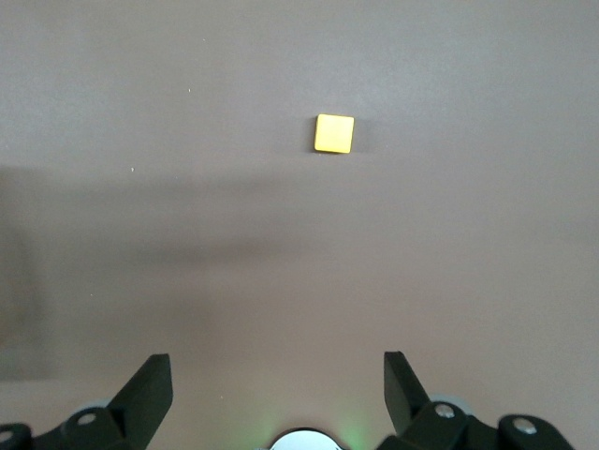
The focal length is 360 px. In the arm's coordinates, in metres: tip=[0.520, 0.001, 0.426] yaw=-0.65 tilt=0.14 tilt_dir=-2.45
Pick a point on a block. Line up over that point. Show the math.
Block: pixel (334, 134)
Going straight down, the gripper lands at: (300, 196)
Error right in the image ≈ 0.052 m
Error up in the image ≈ 0.097 m
Image right, in the arm's axes = (cos(yaw), sin(yaw)) = (cos(-0.65), sin(-0.65)) = (0.796, -0.605)
Image up, in the arm's axes = (-sin(yaw), cos(yaw)) = (0.605, 0.796)
Move = error right × image right + error up × image up = 0.052 × (0.796, -0.605) + 0.097 × (0.605, 0.796) = (0.100, 0.046) m
New position = tip + move = (0.520, 0.001) + (0.100, 0.046) = (0.620, 0.047) m
Distance to move = √(0.100² + 0.046²) = 0.110 m
Lined up before the move (within 0.02 m)? 0.110 ≥ 0.02, so no
